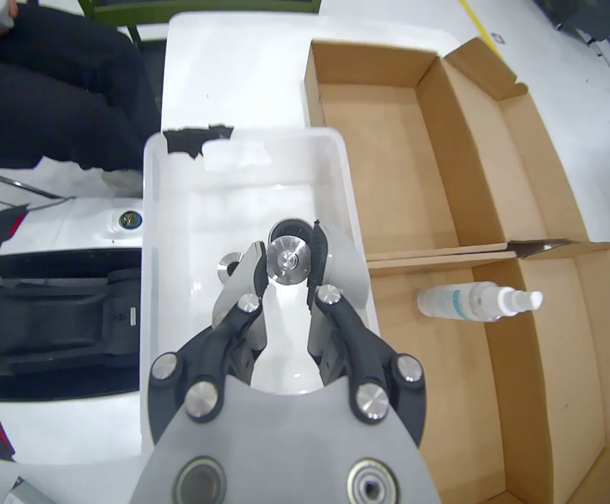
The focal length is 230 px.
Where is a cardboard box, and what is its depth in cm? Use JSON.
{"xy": [524, 382], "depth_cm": 25.1}
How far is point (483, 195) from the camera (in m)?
0.29
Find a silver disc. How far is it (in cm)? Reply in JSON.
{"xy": [286, 262], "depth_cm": 12.4}
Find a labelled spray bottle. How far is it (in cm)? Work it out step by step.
Position in the image: (469, 300)
Edges: (479, 281), (479, 321)
Size in pixels = 321 - 281 = 40 px
True size ~ 3.9 cm
Distance = focal length * true size / size in pixels = 230 * 3.9 / 40 = 22.4 cm
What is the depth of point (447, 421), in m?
0.27
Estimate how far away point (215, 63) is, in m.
0.36
